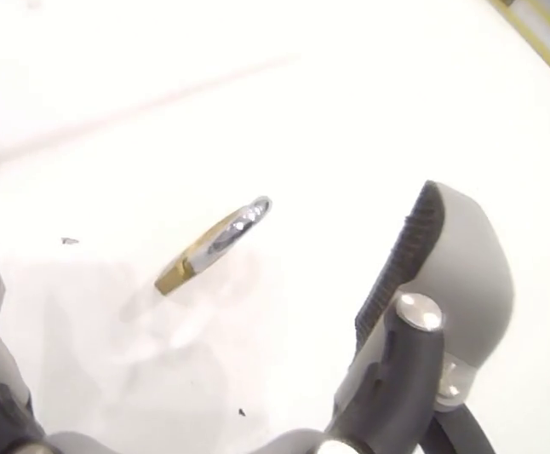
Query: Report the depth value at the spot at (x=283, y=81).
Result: 26.0 cm
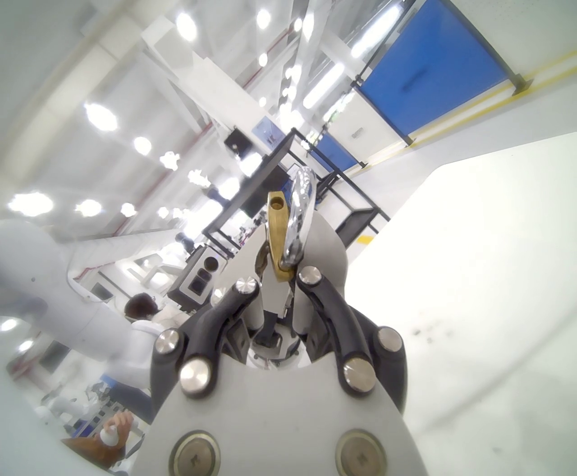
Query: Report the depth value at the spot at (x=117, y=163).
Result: 380.1 cm
